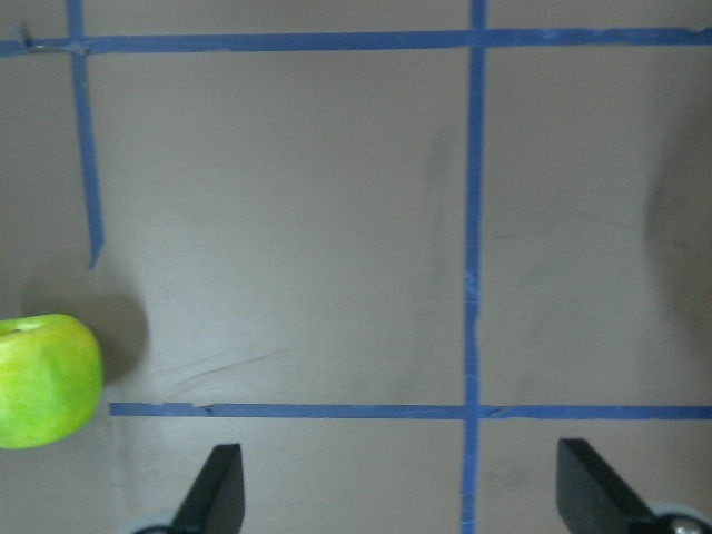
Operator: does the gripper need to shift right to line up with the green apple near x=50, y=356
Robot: no
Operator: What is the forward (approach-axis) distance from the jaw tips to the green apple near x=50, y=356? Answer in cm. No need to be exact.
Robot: 14
